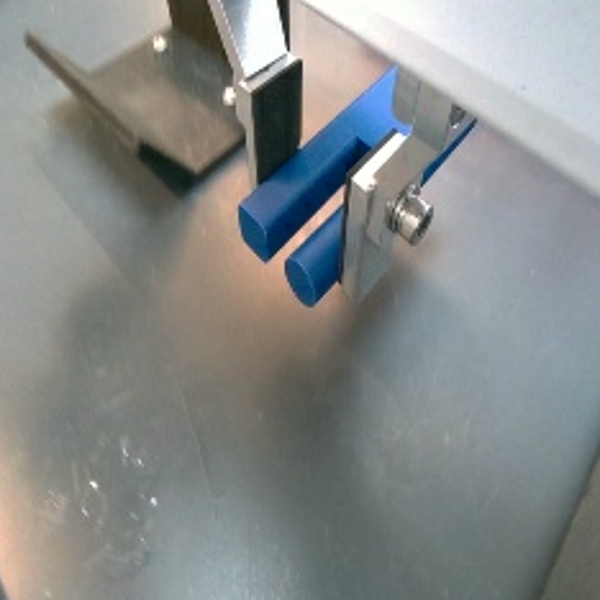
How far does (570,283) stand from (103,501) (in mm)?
215

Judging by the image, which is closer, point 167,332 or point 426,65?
point 426,65

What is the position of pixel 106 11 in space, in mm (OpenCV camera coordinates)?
(-160, -179, 329)

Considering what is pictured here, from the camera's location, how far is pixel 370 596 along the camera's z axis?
0.130m

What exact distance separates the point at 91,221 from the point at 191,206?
0.054 meters

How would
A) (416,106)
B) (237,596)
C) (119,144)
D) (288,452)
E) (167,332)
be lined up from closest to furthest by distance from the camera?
1. (416,106)
2. (237,596)
3. (288,452)
4. (167,332)
5. (119,144)

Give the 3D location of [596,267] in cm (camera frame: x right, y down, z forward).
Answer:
(14.4, -1.2, 19.4)

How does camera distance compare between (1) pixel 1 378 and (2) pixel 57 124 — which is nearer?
(1) pixel 1 378

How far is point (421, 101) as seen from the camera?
10.1 centimetres

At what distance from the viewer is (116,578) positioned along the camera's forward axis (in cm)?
13.3

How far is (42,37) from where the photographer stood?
0.310 meters

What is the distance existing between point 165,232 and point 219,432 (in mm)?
92

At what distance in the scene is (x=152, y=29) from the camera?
0.314 metres

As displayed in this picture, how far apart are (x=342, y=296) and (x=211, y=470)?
82 millimetres

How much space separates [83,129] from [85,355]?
0.134 meters

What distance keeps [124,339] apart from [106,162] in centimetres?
10.2

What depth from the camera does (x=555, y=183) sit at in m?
0.223

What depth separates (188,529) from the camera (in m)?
0.140

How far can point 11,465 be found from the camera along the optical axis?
15.2cm

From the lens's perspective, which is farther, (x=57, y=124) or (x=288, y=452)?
(x=57, y=124)

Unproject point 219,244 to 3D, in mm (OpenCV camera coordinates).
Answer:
(-41, -21, 204)

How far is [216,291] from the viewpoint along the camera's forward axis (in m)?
0.190

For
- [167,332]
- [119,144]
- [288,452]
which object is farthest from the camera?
[119,144]
